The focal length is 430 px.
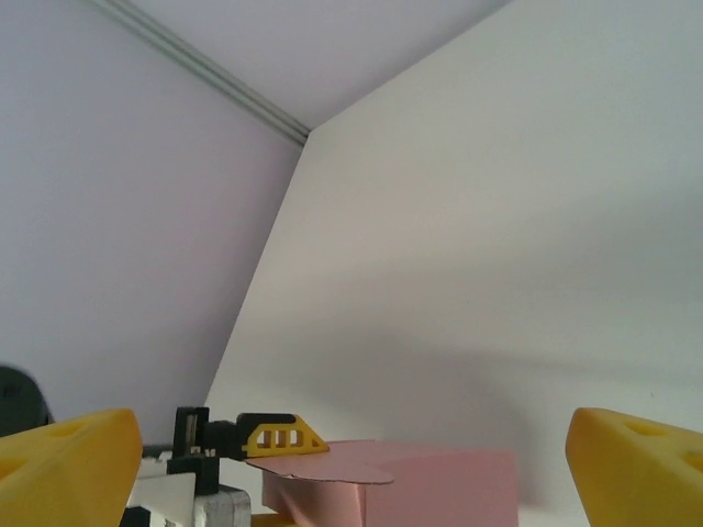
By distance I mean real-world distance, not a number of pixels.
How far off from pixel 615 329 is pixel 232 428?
0.803 ft

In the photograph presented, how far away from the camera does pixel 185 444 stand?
24.8 cm

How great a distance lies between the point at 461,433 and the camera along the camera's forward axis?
1.050 feet

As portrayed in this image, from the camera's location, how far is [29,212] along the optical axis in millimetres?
667

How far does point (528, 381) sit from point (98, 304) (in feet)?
2.27

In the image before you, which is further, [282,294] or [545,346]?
[282,294]

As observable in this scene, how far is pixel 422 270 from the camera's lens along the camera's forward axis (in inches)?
17.17

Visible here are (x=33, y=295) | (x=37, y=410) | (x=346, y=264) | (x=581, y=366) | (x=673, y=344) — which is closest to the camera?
(x=37, y=410)

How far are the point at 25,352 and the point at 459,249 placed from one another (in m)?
0.68

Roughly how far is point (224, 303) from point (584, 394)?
27.33 inches

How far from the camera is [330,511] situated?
20.6 centimetres

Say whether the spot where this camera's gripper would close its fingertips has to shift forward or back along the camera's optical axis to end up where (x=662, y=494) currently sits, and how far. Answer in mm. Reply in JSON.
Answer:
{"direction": "back", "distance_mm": 26}

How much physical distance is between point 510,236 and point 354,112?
19.08 inches

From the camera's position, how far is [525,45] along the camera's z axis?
45.8cm

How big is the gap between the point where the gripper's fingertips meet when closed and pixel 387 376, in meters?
0.33

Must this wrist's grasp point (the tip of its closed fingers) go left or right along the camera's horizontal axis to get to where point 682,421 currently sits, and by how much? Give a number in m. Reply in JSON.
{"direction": "right", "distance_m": 0.171}

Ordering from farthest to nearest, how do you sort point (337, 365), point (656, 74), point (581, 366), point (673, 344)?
1. point (337, 365)
2. point (656, 74)
3. point (581, 366)
4. point (673, 344)

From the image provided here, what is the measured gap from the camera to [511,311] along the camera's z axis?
0.33 meters

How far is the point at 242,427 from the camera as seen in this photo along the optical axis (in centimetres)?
25.8

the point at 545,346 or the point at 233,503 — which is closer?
the point at 233,503

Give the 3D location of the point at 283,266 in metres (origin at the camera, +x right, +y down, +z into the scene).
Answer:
(-0.116, 0.005, 0.715)

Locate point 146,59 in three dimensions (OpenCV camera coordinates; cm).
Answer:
(-37.6, -36.9, 77.2)

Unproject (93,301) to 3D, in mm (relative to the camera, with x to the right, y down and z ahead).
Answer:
(-434, 64, 712)

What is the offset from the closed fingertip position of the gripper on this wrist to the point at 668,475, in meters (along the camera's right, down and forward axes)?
(0.048, -0.003, -0.028)

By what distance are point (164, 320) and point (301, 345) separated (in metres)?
0.35

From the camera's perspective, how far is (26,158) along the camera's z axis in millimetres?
669

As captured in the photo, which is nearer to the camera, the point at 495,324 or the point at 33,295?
the point at 495,324
